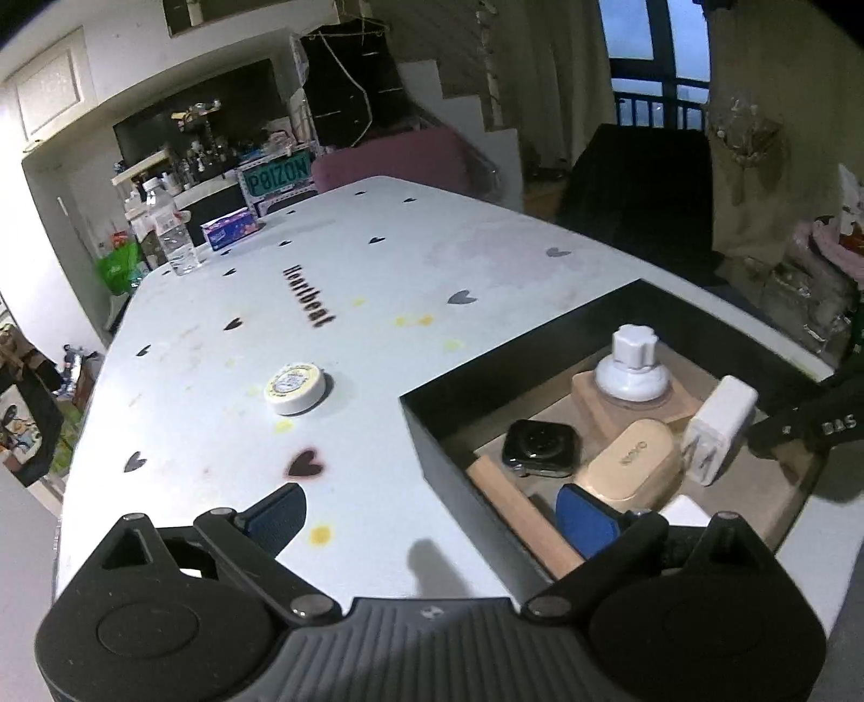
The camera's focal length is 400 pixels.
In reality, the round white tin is 51 millimetres wide.
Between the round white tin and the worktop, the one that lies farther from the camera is the worktop.
